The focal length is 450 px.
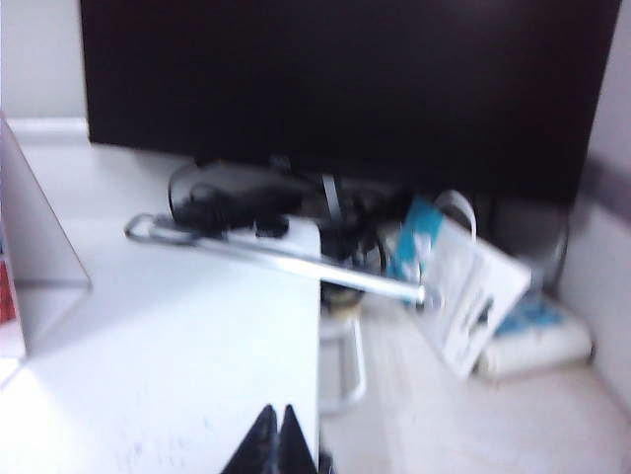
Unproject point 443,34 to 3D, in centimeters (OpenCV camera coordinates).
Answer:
(9.7, -16.0, 35.8)

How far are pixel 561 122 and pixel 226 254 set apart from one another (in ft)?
1.06

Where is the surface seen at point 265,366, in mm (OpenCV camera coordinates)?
(-38, 89, 304)

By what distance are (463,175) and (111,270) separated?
0.34 m

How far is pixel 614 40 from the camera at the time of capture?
0.35m

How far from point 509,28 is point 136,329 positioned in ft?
1.20

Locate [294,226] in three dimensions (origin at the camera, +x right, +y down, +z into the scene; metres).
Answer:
(-0.031, -0.010, 0.518)

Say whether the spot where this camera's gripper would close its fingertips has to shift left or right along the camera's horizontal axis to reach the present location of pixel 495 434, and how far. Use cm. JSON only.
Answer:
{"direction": "right", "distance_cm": 13.2}

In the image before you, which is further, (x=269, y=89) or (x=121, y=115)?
(x=121, y=115)

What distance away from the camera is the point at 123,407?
0.27m

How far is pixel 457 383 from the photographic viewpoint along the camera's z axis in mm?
367

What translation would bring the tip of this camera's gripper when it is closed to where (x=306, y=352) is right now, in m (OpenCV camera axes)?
(-0.002, 0.045, 0.222)

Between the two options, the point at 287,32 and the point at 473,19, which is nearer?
the point at 473,19

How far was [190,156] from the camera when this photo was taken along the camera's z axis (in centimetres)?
50.9

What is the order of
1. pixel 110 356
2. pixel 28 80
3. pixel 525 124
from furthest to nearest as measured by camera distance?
1. pixel 28 80
2. pixel 525 124
3. pixel 110 356

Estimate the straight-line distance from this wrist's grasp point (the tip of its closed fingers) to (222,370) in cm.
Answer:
22.0

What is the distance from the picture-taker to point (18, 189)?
0.33 m

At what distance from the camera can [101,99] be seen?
1.754 feet

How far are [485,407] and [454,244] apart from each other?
0.452ft

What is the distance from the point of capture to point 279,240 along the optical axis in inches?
18.97

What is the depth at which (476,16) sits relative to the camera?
13.60 inches

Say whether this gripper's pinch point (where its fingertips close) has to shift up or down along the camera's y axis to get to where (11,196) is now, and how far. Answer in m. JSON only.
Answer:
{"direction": "up", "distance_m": 0.066}

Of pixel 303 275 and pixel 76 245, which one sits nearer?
pixel 303 275

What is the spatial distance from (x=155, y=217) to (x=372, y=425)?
364 millimetres

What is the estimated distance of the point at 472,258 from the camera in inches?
14.88

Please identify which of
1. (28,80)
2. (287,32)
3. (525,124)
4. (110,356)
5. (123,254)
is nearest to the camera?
(110,356)

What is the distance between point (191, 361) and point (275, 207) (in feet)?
0.89
